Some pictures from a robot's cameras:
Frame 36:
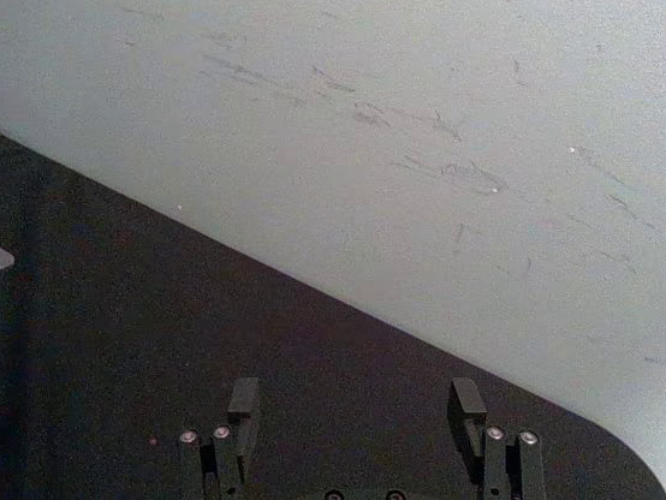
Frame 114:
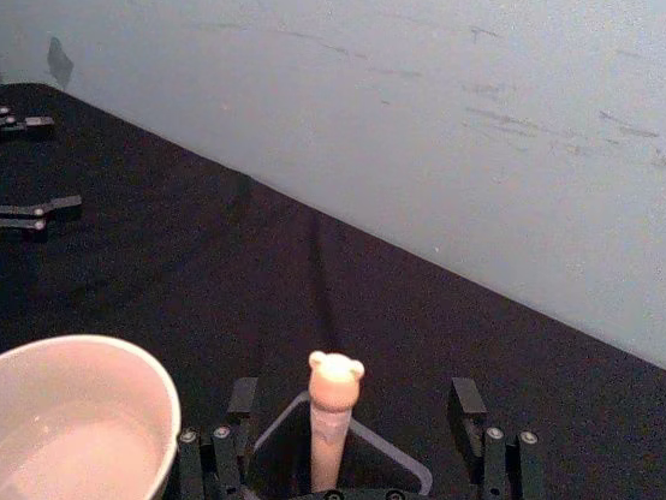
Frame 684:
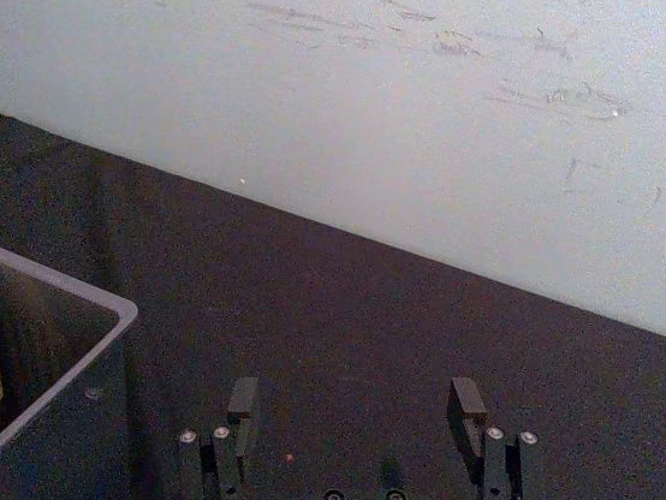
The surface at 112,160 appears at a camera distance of 432 mm.
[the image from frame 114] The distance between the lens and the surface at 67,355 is 281 mm.
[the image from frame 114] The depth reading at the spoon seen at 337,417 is 174 mm.
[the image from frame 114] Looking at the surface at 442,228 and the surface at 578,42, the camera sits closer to the surface at 578,42.
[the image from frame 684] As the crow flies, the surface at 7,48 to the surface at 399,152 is 375 mm.
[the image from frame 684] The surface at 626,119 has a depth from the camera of 320 mm.
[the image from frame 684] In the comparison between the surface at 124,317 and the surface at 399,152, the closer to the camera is the surface at 124,317.
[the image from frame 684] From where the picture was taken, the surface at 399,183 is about 389 mm away.
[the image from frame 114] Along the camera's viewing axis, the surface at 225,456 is 128 mm out.
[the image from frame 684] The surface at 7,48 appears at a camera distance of 432 mm.
